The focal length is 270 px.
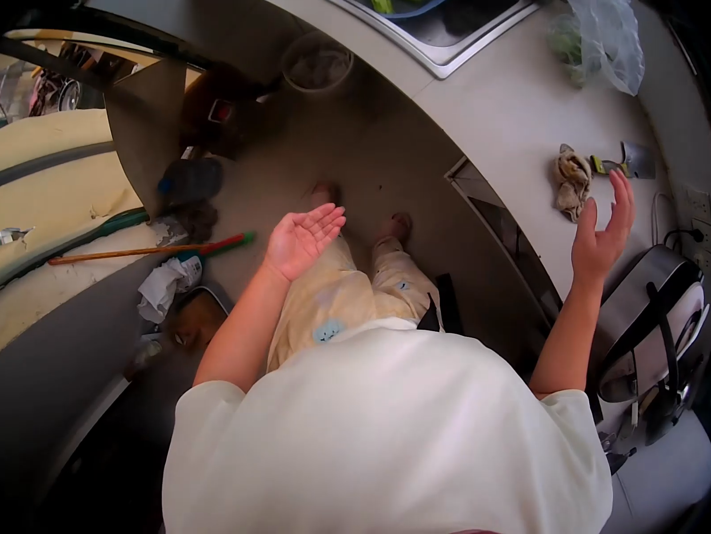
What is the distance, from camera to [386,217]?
117.5cm

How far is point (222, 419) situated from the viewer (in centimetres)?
18.4

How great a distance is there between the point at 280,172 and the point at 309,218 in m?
0.841

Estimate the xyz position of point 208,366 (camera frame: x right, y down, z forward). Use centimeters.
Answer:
(-19.2, 12.9, 30.2)

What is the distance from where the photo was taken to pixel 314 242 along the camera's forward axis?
44.2 cm

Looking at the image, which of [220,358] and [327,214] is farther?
[327,214]

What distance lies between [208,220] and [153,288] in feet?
1.472

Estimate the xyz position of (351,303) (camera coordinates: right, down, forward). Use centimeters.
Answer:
(-0.6, 5.7, 42.0)

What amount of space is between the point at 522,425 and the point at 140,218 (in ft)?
4.642

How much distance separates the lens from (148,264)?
0.939 meters

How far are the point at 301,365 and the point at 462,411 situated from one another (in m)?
0.154

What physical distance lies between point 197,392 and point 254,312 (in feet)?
0.486

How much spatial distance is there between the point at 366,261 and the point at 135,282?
1.071 meters

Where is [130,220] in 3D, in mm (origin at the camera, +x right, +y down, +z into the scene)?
(-1000, -216, 896)

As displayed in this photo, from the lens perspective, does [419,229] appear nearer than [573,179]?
No

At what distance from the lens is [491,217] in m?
1.087

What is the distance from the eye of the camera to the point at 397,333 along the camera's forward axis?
0.876 ft

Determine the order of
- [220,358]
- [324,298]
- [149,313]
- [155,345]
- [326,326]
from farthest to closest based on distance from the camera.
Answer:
[155,345] → [149,313] → [324,298] → [326,326] → [220,358]

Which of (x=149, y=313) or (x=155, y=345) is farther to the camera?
(x=155, y=345)

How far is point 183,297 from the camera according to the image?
4.243 ft

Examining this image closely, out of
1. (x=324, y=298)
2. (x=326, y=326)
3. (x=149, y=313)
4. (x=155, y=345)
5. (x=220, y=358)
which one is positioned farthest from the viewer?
(x=155, y=345)

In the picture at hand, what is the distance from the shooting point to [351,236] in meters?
1.234

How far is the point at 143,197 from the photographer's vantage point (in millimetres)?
884
